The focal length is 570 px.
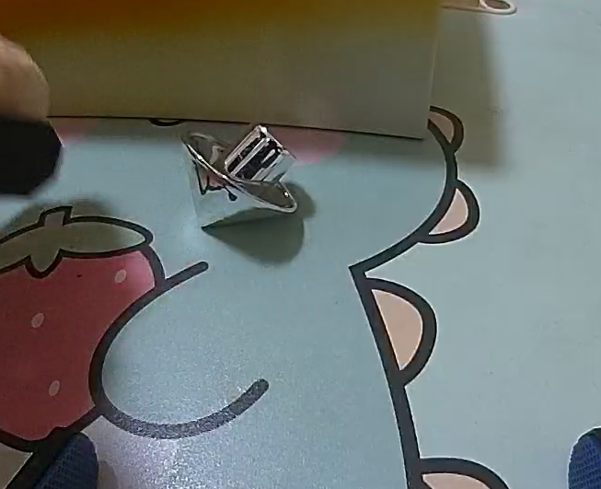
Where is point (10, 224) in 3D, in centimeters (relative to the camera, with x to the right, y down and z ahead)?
(-9.1, -0.7, 16.1)

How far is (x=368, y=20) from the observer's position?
14.7cm

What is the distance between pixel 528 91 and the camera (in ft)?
0.651

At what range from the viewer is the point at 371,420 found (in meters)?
0.115

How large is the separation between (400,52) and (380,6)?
16 mm

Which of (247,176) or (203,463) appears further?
(247,176)

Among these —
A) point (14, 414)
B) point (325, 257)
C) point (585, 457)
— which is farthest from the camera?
point (325, 257)

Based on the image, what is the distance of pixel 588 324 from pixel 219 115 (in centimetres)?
12.8

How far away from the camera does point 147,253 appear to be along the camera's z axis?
0.491 feet

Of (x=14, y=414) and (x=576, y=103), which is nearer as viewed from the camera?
(x=14, y=414)

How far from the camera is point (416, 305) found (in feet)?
0.441

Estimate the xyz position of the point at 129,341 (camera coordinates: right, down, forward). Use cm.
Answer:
(-4.1, 2.3, 13.1)

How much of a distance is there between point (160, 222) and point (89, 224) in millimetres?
22

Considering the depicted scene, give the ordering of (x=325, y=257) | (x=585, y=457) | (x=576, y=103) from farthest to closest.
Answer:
(x=576, y=103)
(x=325, y=257)
(x=585, y=457)

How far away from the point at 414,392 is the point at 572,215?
77 millimetres

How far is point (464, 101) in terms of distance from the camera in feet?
0.634

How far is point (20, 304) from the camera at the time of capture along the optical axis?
140 mm

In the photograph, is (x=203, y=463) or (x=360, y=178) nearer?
(x=203, y=463)

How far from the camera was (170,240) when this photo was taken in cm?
15.2

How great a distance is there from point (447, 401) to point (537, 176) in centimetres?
8.5

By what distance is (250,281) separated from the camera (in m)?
0.142

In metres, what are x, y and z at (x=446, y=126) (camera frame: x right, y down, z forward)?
(0.049, -0.040, 0.183)

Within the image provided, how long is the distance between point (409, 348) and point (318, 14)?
0.302 ft
